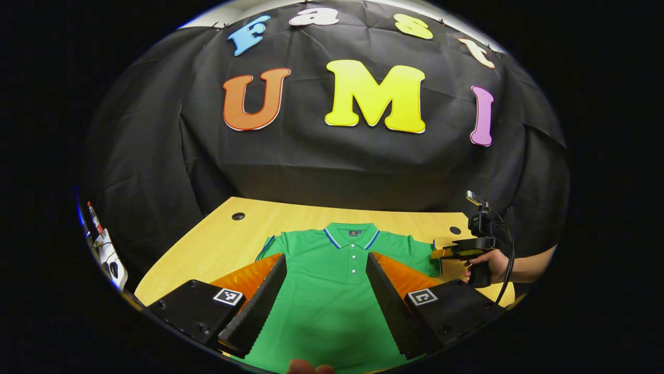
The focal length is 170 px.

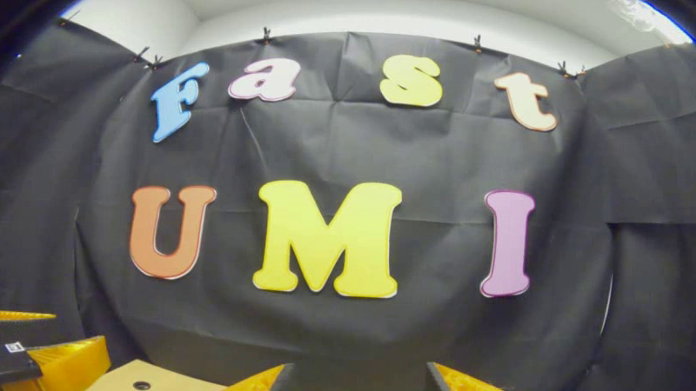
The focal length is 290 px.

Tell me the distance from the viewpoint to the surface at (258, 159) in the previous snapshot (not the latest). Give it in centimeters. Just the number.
57.5
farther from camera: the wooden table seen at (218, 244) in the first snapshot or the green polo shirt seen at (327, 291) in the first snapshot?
wooden table
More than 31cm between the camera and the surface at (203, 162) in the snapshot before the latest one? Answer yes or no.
yes
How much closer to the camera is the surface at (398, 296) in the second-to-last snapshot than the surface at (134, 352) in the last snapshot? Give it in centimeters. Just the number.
48.0
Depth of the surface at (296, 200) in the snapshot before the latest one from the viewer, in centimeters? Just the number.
64.2
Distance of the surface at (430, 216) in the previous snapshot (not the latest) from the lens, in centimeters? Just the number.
56.4
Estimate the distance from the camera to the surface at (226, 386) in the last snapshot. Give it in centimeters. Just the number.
54.4
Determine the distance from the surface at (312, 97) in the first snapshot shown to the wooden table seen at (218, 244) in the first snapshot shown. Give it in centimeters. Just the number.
60.4
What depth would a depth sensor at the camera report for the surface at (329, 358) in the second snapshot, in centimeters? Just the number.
56.3
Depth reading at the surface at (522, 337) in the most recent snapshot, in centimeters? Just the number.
54.2
